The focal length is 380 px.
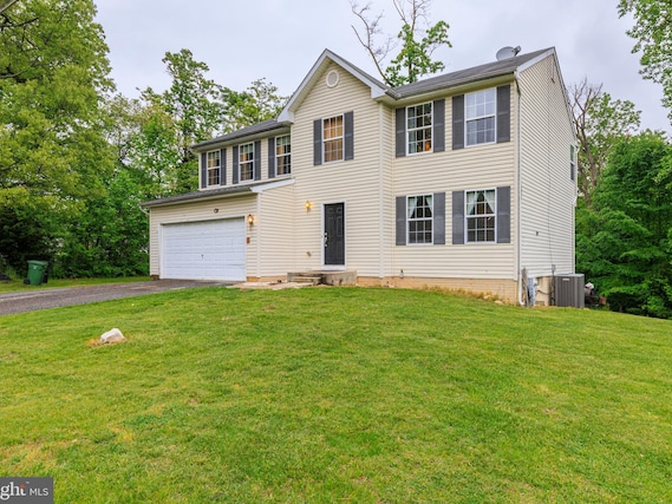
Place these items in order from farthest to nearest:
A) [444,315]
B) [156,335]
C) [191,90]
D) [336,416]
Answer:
[191,90], [444,315], [156,335], [336,416]

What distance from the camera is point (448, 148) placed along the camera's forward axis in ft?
34.5

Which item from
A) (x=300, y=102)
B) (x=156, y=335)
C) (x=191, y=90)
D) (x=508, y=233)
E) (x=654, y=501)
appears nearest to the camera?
(x=654, y=501)

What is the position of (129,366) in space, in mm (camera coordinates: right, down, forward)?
(-2485, 1381, 4628)

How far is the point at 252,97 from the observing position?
27.4 metres

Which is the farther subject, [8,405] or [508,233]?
[508,233]

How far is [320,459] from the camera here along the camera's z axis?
2666mm

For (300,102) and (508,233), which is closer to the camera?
(508,233)

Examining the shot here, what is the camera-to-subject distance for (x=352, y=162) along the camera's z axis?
1172 centimetres

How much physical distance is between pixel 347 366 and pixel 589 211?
18831 millimetres

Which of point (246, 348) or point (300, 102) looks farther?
point (300, 102)

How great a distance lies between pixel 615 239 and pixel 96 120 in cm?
2304

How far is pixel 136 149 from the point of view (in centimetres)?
2529

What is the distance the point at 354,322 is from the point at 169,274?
10239 mm

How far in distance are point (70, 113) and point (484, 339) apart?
18020mm

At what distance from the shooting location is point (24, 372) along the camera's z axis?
4.52 meters

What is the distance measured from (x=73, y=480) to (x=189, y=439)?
2.39 feet

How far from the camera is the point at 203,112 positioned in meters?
27.4

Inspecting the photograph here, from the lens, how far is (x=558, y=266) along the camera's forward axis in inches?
490

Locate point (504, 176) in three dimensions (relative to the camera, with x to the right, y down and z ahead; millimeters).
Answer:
(4416, -1972, 9638)

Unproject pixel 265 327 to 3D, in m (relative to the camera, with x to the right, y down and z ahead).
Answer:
(-1.13, 1.21, 6.07)

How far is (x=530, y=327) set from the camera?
656 cm

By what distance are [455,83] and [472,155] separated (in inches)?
77.3
